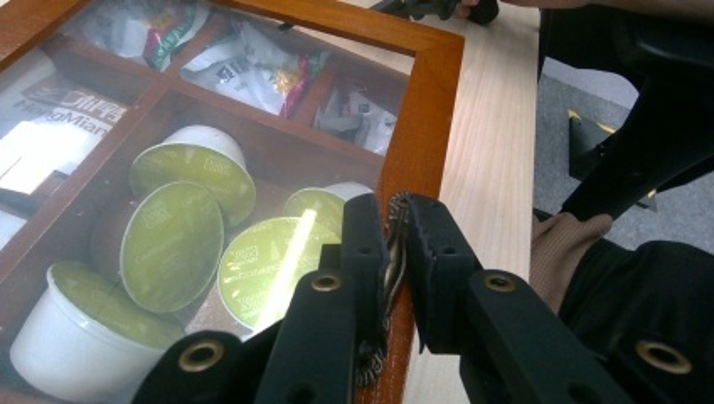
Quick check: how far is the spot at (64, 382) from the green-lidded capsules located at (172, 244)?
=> They're about 52mm apart.
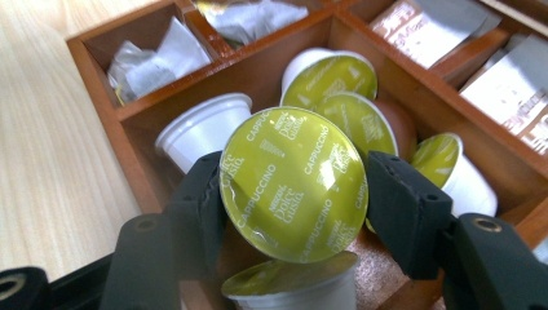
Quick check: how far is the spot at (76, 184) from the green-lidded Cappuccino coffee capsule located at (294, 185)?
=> They're about 146mm apart.
